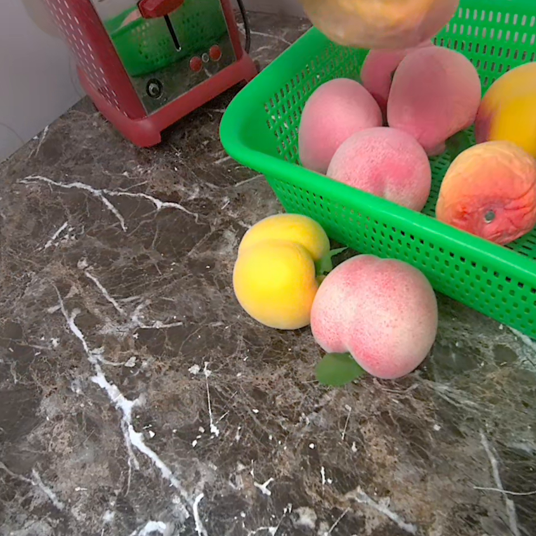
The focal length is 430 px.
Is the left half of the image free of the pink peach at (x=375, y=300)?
yes
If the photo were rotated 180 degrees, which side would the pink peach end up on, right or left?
left
